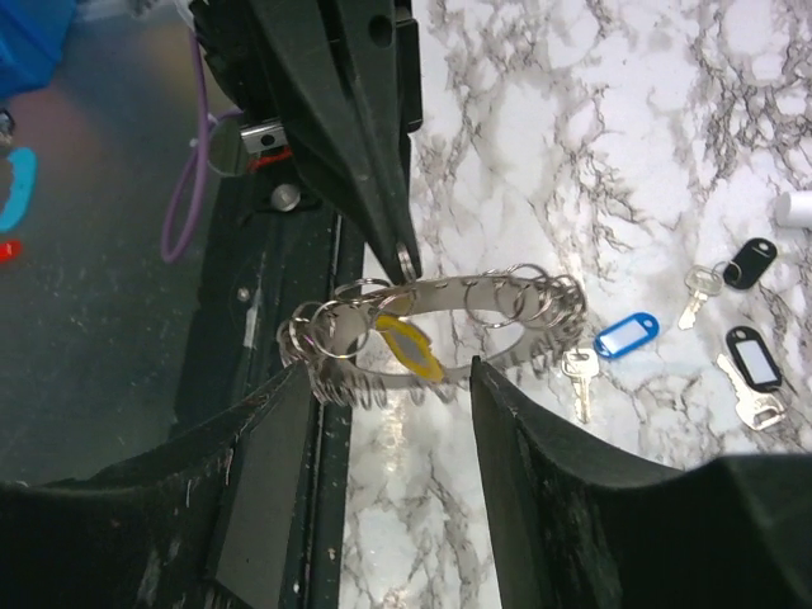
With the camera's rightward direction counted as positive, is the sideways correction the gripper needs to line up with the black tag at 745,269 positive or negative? positive
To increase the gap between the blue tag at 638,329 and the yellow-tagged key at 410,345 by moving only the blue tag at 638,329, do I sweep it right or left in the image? right
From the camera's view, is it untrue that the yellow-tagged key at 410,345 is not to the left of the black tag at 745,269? yes
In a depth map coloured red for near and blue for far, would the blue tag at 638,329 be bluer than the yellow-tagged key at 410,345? yes
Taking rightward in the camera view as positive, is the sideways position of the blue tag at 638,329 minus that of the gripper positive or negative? positive
